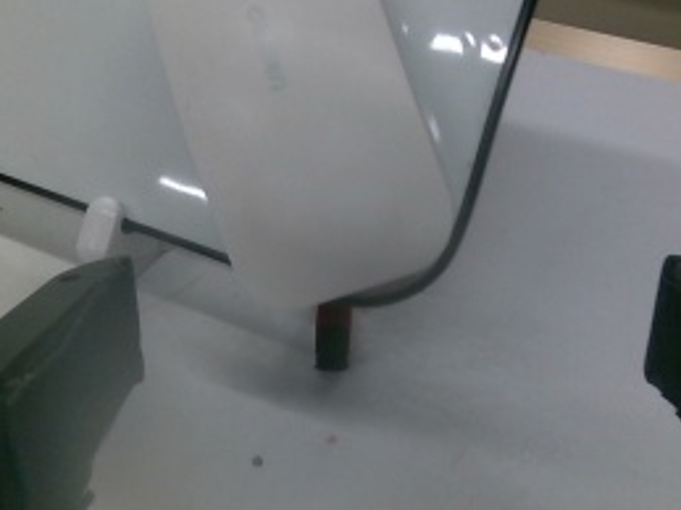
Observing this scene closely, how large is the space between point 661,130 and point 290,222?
0.223m

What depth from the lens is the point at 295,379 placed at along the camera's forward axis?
0.181 m

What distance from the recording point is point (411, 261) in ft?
0.537

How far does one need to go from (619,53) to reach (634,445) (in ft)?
1.066

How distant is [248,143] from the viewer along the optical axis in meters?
0.173

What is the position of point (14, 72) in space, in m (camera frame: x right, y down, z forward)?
(-0.114, -0.064, 0.197)

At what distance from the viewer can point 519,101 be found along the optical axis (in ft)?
1.004

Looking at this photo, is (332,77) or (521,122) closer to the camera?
(332,77)

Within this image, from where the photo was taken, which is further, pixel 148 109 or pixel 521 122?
pixel 521 122

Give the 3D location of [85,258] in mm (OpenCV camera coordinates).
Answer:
(-84, 1, 188)

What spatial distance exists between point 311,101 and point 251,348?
81 mm

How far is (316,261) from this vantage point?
0.171 meters

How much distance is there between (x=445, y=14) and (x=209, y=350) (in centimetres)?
12.5

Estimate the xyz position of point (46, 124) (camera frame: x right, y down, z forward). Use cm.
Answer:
(-10.1, -4.5, 19.4)

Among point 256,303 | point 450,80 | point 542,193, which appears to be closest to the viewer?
point 450,80

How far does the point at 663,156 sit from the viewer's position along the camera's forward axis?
27.6 cm

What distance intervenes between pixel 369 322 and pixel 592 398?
0.248ft

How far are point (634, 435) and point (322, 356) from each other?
98 mm

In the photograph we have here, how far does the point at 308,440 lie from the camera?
168 mm

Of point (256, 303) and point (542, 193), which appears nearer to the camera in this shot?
point (256, 303)

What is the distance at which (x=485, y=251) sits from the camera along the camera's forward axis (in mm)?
226

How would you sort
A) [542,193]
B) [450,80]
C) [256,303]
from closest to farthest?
1. [450,80]
2. [256,303]
3. [542,193]

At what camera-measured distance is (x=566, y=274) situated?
219mm
